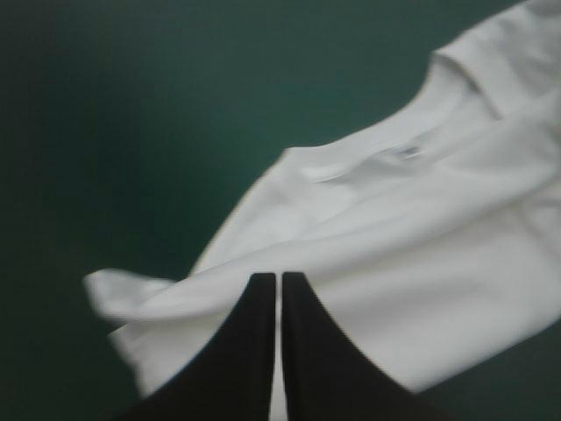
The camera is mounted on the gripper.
1. How much depth separates point column 267, row 307 from the T-shirt at column 413, row 228? Report lengths in centimeters.
around 21.0 centimetres
2. In this picture, how far from the camera is point column 60, row 17? Report lengths in centimeters.
around 38.6 centimetres
3. Length of the straight line joining point column 267, row 307 and the T-shirt at column 413, row 228? Report lengths in centimeters.
around 23.1 centimetres
4. what depth is point column 330, row 154 at
Report lengths in centimeters.
around 32.0 centimetres
5. Range to point column 234, row 82? Report lengths in centimeters.
around 34.7 centimetres
